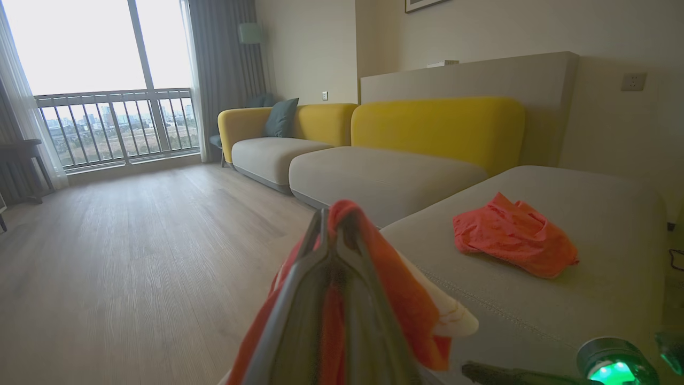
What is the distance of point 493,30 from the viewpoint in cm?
178.5

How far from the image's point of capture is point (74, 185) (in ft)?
8.83

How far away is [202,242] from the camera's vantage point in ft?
4.66

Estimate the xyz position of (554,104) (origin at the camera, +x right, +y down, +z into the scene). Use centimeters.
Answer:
(108.6, -41.1, 128.3)

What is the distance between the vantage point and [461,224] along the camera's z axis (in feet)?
1.95

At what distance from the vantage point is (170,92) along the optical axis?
10.822 ft

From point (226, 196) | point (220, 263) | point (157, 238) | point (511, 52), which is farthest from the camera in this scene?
point (226, 196)

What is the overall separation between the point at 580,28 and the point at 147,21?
411.5 cm

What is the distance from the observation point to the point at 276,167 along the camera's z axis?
6.443ft

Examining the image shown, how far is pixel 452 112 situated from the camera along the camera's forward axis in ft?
4.68

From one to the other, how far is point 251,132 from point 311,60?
1.03 metres

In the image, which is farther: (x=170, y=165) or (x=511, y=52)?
(x=170, y=165)

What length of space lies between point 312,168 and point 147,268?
968 millimetres

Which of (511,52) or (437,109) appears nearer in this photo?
(437,109)

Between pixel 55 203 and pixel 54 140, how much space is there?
0.98 m

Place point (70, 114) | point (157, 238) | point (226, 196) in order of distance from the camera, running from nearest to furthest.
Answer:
point (157, 238) → point (226, 196) → point (70, 114)

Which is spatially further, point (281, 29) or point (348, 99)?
point (281, 29)

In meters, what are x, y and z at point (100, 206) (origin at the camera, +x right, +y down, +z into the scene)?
(-1.936, 0.165, 2.068)

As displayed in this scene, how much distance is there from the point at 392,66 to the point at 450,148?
1406 millimetres

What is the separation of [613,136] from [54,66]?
4729 mm

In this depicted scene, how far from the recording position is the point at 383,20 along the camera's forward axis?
8.045 feet

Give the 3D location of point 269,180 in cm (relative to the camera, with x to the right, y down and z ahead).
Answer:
(-56.5, -4.2, 210.7)

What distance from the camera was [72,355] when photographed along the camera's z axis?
0.77 metres
